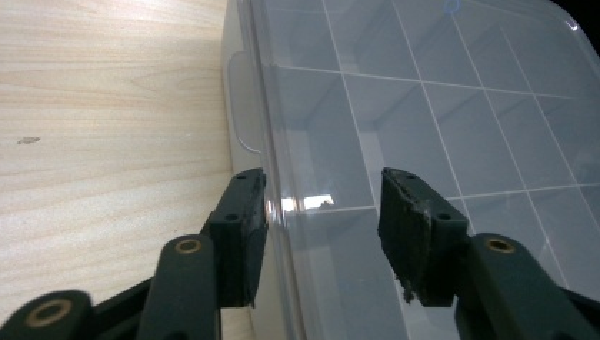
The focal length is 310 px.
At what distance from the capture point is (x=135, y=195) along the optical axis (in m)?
0.168

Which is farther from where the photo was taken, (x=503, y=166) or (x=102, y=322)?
(x=503, y=166)

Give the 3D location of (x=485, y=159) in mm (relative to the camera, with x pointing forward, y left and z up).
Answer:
(209, -125, 7)

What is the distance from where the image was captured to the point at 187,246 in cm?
6.8

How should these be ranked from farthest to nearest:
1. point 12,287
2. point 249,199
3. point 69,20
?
point 69,20 > point 12,287 > point 249,199

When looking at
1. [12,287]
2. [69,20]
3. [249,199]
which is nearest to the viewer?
[249,199]

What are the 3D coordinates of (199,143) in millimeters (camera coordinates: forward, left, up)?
(193, 63, 17)

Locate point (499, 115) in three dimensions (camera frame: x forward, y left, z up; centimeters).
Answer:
(22.9, -14.7, 4.1)

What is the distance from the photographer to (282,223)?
8.9cm

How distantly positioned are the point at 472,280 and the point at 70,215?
175 mm

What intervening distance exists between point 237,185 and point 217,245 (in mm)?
23

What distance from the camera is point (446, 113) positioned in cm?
20.9

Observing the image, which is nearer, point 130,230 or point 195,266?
point 195,266

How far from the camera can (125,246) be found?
0.519ft

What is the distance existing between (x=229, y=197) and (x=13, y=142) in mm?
147

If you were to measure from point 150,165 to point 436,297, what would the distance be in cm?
16.1

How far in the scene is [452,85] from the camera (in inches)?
8.65

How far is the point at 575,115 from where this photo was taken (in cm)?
25.4

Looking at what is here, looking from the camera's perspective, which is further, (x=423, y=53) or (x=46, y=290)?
(x=423, y=53)

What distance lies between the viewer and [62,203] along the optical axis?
153 mm

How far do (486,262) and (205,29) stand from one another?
0.230 meters

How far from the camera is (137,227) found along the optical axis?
0.536ft

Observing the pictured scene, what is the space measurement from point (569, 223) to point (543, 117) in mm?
84
